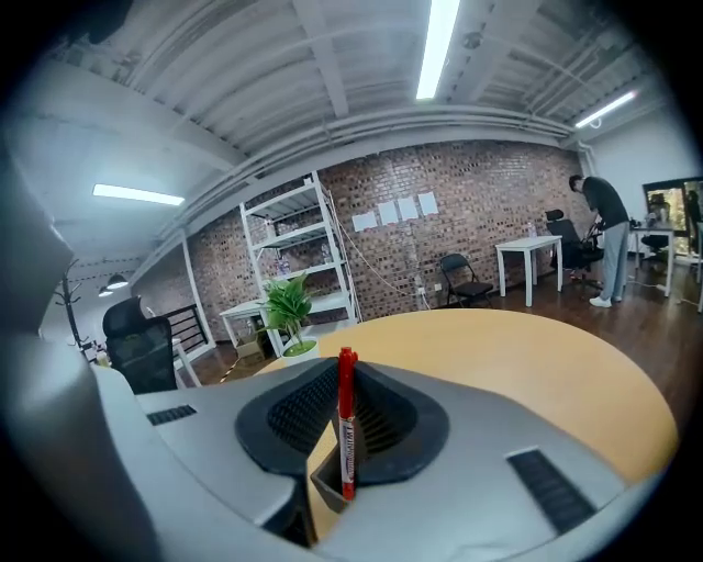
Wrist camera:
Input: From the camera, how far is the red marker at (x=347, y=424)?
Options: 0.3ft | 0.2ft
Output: 0.3ft
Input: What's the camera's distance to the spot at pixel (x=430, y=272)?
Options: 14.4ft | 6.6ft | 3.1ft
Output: 6.6ft
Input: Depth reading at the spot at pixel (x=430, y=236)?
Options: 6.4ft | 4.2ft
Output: 6.4ft
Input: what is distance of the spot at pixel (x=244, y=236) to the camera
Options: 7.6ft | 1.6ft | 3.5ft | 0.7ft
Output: 7.6ft
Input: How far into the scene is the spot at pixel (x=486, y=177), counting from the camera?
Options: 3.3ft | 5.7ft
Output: 5.7ft
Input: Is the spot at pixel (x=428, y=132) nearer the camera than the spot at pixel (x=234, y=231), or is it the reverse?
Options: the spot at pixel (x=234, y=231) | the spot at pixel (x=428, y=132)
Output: the spot at pixel (x=428, y=132)
